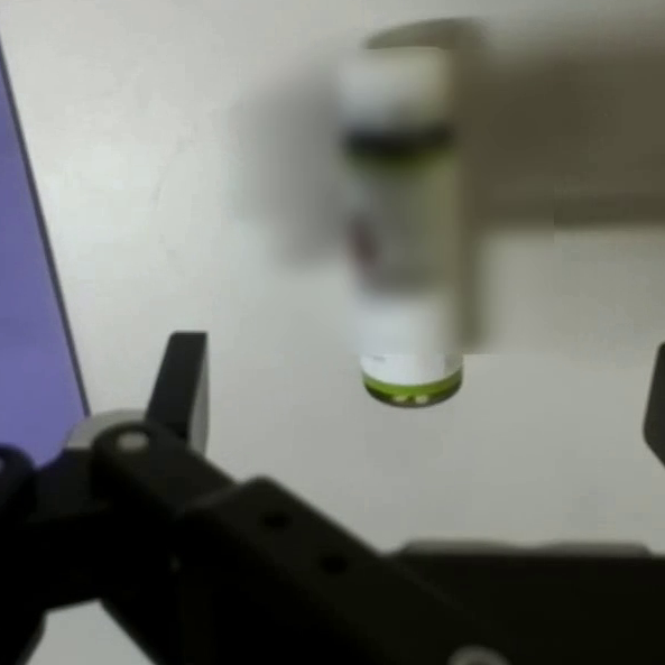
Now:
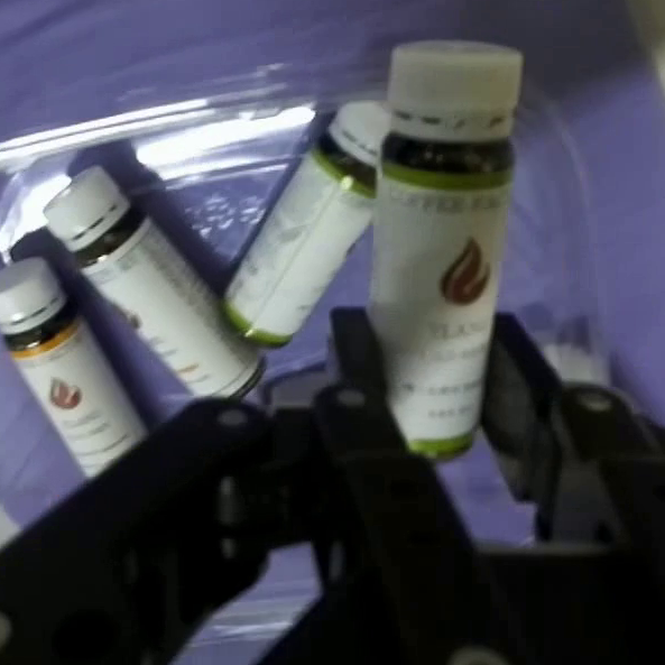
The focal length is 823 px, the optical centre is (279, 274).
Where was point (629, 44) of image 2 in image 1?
out of view
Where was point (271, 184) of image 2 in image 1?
out of view
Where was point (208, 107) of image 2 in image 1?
out of view
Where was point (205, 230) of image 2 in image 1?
out of view
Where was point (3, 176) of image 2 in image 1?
out of view
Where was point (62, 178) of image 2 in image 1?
out of view
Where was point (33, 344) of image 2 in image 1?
out of view
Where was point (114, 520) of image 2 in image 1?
on the gripper
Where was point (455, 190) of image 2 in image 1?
moved
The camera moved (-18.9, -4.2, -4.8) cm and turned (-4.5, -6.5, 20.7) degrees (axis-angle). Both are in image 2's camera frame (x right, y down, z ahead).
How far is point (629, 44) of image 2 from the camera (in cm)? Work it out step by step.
Match in image 1: out of view, so can't triangulate
Depth by eye ≈ 21.3 cm
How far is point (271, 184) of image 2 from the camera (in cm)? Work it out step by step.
Match in image 1: out of view, so can't triangulate
Depth by eye ≈ 23.7 cm
